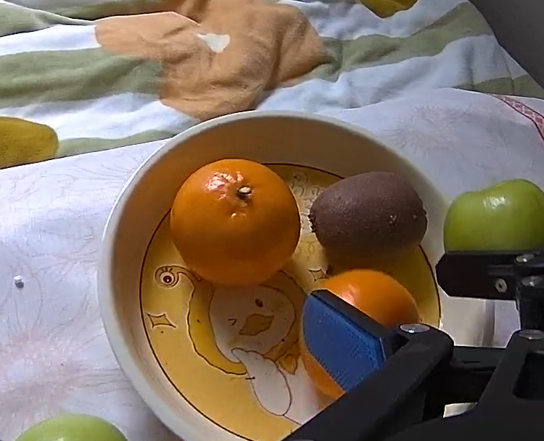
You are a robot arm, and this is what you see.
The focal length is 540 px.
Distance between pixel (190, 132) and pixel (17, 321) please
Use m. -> 0.131 m
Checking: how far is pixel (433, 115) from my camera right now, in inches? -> 15.4 in
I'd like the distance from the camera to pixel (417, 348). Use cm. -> 10.0 cm
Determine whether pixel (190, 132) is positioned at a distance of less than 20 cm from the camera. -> nope
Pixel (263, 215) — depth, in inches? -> 9.4 in
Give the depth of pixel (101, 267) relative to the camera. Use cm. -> 22.6 cm
